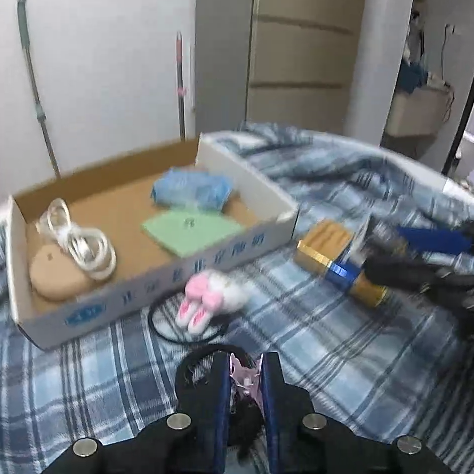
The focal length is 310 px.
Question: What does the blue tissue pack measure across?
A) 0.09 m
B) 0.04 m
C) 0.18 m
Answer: B)

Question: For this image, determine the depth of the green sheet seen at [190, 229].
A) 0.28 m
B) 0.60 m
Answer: A)

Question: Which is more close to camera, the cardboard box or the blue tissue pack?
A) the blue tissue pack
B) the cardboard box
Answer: B)

